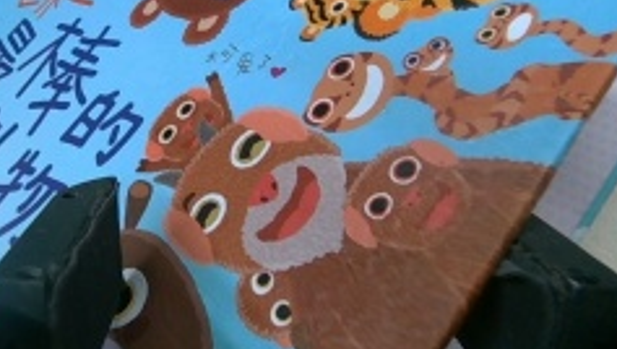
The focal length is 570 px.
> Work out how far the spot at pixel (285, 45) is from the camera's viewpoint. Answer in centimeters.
about 11.9 centimeters
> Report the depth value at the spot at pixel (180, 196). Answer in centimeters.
about 10.6 centimeters
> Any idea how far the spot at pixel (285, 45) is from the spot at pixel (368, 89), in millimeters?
about 27 millimeters
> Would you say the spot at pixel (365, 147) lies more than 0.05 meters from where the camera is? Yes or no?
yes
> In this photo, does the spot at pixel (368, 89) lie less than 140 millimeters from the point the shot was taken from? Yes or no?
yes
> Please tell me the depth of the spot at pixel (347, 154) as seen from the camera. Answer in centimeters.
about 9.6 centimeters
